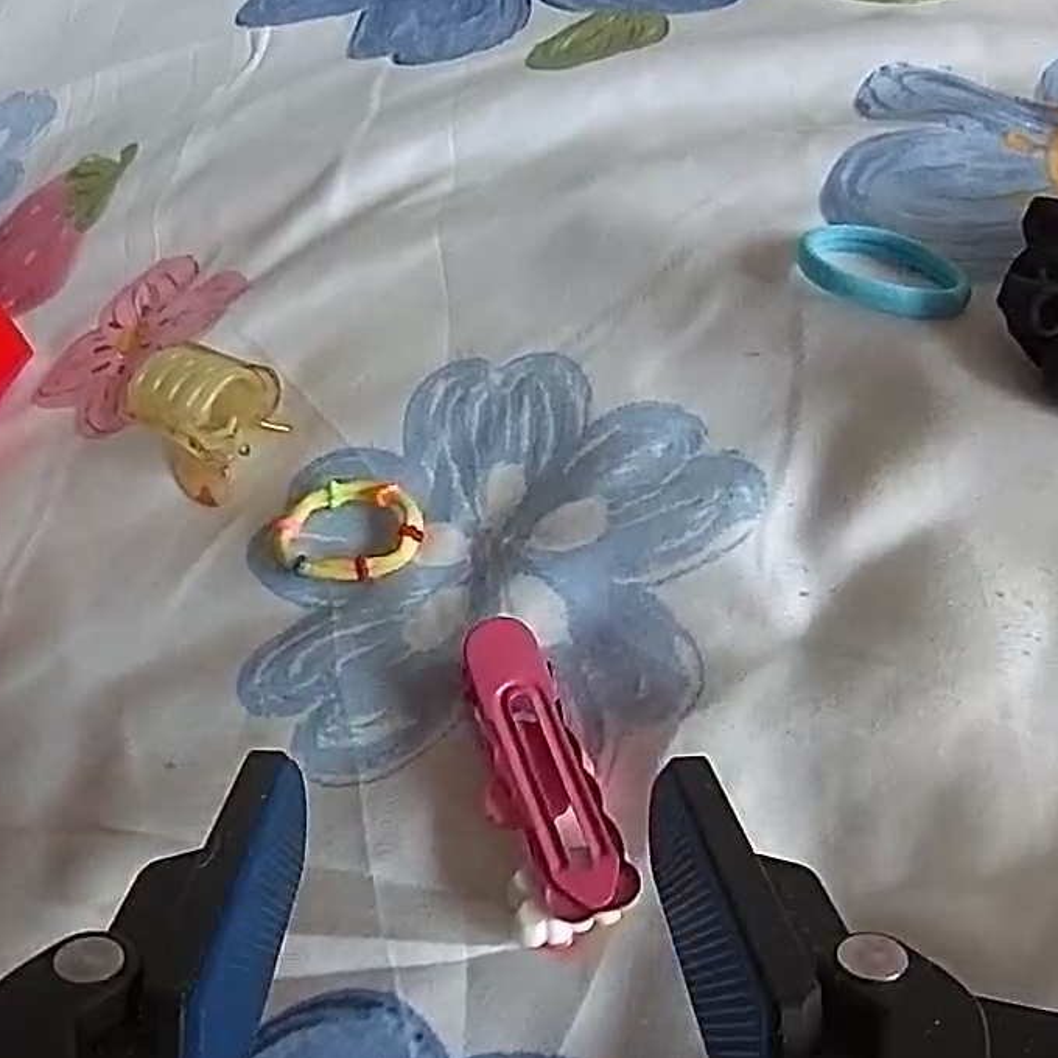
**Question:** To centre the black scrunchie in the next shot, should the wrist yaw right or left?
**Answer:** right

**Question:** If the image is read out row by row starting from the top, is the black scrunchie reached after the red clip?
**Answer:** no

**Question:** Which side, left or right, should the arm veer to avoid clipping the black scrunchie?
**Answer:** left

